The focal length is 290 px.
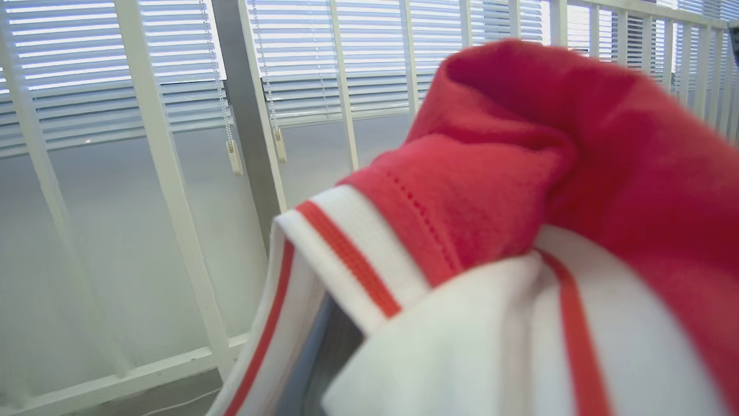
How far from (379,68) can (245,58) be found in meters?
0.314

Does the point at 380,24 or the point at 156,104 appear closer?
the point at 156,104

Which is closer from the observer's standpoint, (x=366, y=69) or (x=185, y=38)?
(x=185, y=38)

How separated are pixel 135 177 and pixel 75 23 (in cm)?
30.9

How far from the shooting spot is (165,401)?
665mm

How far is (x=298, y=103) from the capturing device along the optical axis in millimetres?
671

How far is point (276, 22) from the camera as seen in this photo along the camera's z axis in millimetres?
613

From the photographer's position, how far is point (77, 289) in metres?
0.557

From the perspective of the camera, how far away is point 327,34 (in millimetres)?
641

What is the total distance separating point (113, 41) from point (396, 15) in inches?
24.03

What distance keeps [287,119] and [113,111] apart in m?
0.353

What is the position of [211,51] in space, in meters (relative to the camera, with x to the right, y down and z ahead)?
(-0.339, -0.336, 0.593)

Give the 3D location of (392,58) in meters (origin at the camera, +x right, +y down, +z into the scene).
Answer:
(0.059, -0.377, 0.711)

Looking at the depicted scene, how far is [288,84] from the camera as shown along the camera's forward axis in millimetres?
650

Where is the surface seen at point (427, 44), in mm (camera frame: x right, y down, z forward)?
(148, -417, 715)

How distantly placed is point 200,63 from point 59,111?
292 millimetres

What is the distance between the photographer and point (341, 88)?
66.9 centimetres

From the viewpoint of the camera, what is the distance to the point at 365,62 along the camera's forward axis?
2.282 feet

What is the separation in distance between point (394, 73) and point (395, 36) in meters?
0.086

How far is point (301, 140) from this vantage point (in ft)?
2.305

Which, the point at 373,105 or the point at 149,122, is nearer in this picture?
the point at 149,122
